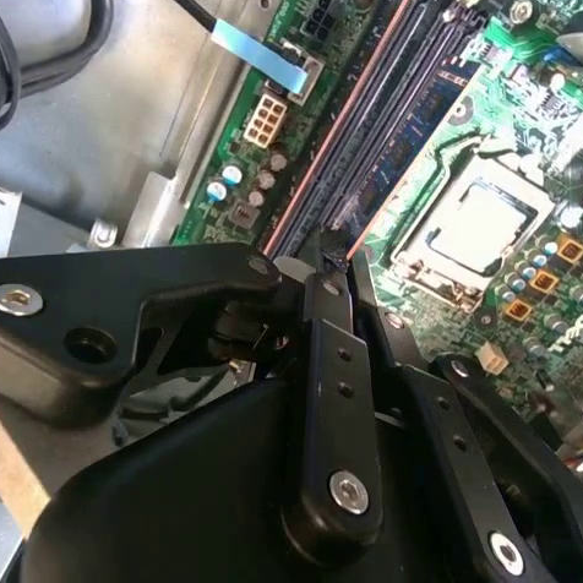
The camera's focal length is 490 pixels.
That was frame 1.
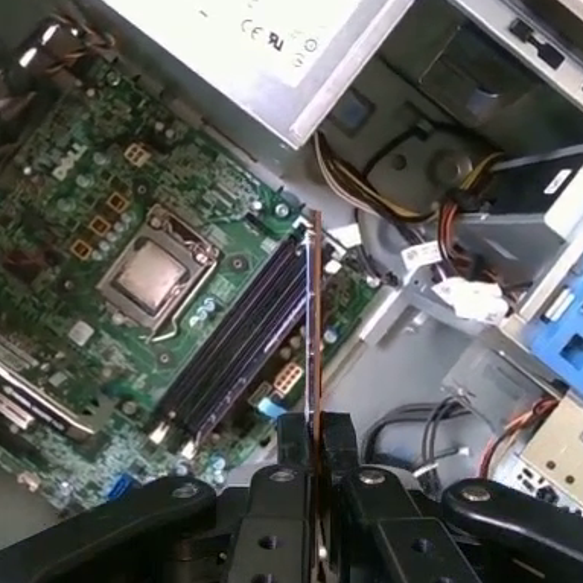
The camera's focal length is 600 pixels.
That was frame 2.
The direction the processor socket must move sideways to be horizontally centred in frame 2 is right.
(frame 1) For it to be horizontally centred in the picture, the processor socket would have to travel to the left.
